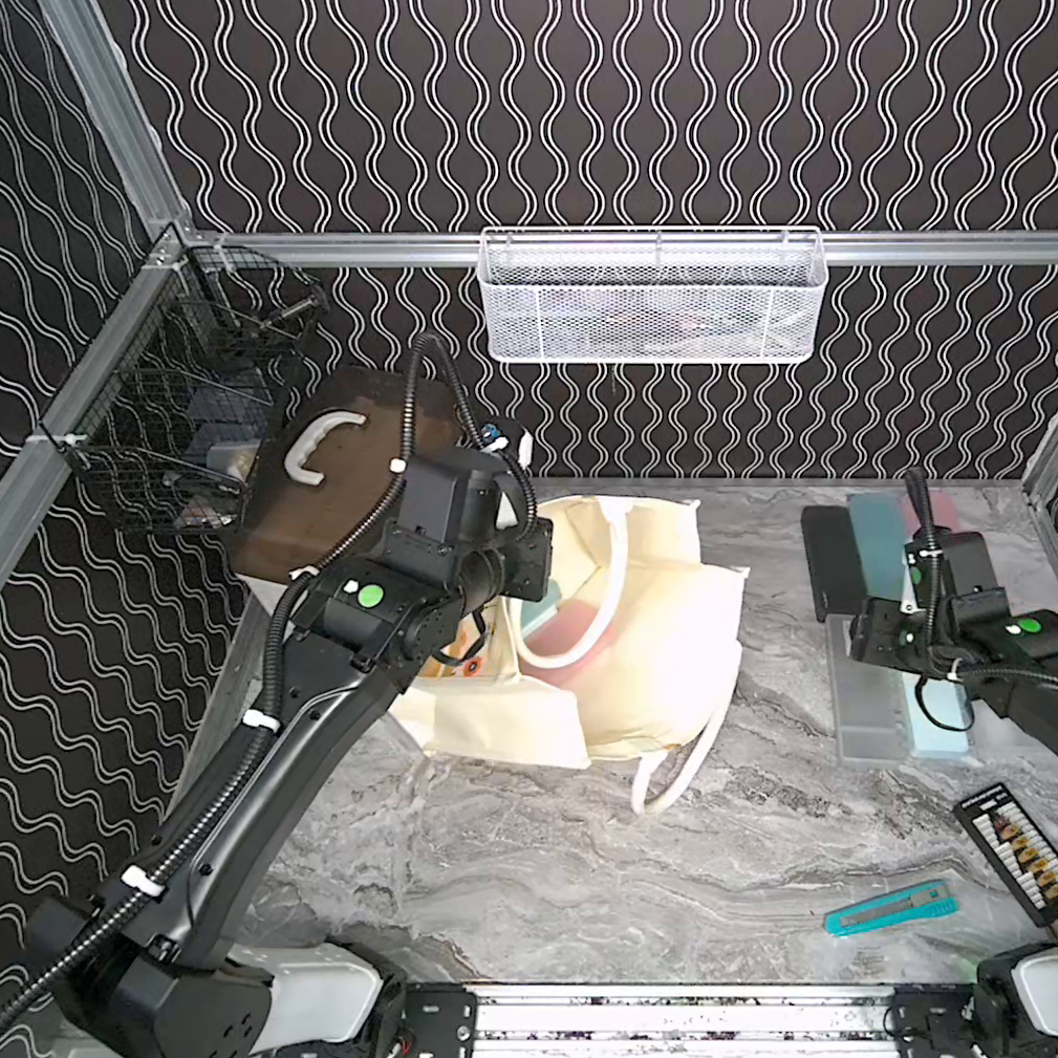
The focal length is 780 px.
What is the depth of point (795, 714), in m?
0.980
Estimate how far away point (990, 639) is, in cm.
59.0
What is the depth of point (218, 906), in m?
0.412
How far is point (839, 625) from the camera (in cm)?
103.4
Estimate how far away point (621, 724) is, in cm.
86.2
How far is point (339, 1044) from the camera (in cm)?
61.9
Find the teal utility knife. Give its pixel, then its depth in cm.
(906, 904), 83.1 cm
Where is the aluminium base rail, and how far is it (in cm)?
(557, 1027), 76.8 cm
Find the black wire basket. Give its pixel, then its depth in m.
(178, 429), 0.947 m
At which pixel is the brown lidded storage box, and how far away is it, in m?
(340, 441), 1.013 m
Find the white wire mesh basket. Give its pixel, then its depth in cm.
(539, 294), 86.4 cm
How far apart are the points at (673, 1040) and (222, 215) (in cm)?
104.7
